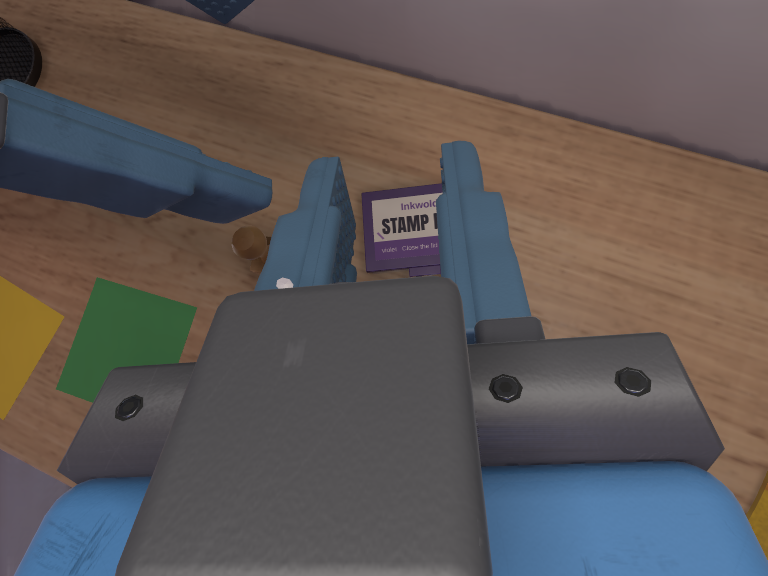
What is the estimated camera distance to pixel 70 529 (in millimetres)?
63

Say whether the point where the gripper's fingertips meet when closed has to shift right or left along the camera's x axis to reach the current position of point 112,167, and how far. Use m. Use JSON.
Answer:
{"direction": "left", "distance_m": 0.072}

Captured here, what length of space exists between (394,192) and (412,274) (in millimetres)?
67

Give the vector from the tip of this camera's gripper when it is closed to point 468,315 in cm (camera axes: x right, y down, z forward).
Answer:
(1.3, 3.9, -6.2)

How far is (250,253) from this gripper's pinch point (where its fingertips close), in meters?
0.192

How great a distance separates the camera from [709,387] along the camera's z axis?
1.047 ft

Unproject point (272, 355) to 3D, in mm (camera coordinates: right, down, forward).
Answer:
(-12, 7, 51)

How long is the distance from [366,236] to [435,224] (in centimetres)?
5.4

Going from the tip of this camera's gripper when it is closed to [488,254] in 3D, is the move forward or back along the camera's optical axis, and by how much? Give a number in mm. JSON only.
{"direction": "back", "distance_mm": 52}

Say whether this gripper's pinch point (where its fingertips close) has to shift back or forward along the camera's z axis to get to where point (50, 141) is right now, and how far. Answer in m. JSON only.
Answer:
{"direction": "back", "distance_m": 0.048}

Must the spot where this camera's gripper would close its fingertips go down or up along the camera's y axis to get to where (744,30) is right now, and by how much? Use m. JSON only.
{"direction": "up", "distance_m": 0.101}

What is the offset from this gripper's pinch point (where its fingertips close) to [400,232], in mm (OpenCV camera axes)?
(9, -9, 201)

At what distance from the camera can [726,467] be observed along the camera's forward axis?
0.310 m

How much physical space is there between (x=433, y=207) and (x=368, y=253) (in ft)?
0.200

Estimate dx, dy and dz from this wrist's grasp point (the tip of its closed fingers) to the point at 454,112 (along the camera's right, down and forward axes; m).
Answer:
(0.054, -0.110, 0.225)

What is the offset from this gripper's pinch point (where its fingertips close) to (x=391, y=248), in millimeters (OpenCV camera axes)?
(2, 4, 200)

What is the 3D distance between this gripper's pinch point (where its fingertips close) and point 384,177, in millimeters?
232

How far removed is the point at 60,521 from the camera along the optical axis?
0.064m

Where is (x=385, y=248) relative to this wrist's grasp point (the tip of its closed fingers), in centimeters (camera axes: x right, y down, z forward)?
(-0.3, 0.4, 20.0)

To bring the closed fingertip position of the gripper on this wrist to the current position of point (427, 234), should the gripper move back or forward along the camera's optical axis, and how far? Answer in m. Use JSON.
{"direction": "forward", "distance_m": 0.197}
